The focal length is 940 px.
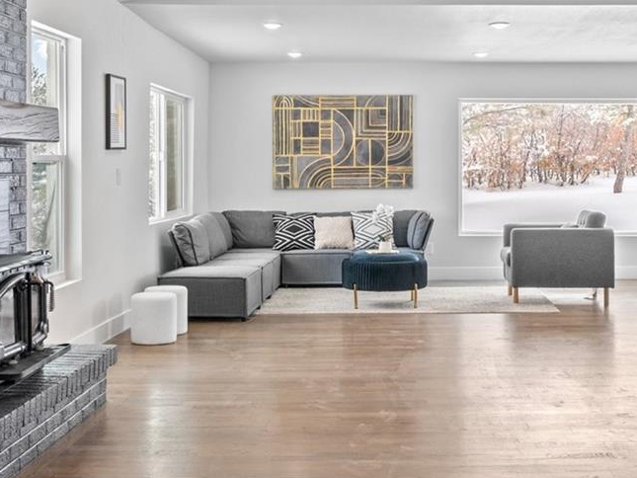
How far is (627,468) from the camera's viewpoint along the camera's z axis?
12.3 ft

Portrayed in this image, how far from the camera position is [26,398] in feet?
13.3

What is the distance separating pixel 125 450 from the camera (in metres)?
4.26

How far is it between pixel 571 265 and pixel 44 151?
14.8 feet

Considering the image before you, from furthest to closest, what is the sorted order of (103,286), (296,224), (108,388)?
(296,224), (103,286), (108,388)

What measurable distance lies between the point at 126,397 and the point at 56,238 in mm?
1309

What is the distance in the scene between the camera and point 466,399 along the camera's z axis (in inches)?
196

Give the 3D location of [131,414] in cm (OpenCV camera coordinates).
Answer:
(-90, 86, 489)

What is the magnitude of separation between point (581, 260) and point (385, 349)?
2.52 m

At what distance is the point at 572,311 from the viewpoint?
26.0 feet

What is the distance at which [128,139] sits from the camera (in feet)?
23.7

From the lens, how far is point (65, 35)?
594 cm

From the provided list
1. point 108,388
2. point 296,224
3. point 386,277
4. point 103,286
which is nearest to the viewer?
point 108,388

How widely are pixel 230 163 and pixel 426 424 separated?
6.45 m

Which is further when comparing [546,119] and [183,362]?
[546,119]

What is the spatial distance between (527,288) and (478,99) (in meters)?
2.31

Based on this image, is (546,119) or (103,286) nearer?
(103,286)

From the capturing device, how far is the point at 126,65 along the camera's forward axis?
7.18 m

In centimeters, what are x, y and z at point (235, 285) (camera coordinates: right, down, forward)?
(-64, 36, 773)

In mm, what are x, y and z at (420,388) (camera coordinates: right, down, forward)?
(573, 825, 5260)

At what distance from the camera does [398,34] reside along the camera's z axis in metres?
8.04

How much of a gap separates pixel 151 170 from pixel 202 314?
1.62 meters
